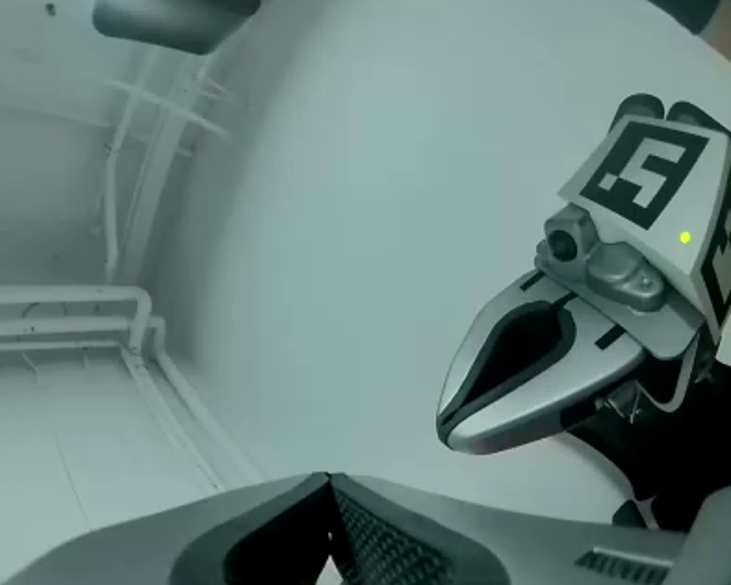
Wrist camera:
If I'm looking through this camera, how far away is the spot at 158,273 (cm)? 200.8 cm.
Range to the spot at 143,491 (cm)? 80.6 cm.
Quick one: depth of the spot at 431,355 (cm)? 117.2 cm.
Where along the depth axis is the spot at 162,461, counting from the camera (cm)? 99.3 cm.
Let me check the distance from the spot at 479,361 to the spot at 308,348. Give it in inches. 53.0 in.
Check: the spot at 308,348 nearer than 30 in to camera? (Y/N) N.
